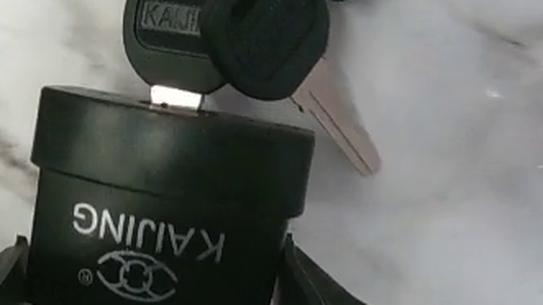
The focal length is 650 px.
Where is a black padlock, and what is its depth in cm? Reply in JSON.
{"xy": [166, 204], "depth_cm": 12.2}
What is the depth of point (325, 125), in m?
0.151
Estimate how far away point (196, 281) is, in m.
0.124
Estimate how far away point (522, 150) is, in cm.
14.7
